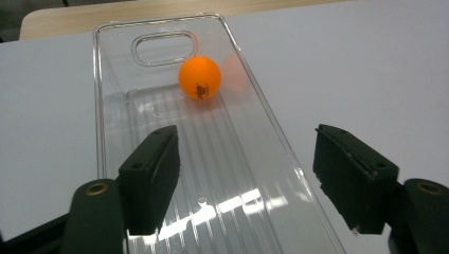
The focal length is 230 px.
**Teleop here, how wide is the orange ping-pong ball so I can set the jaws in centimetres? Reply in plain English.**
3.9 centimetres

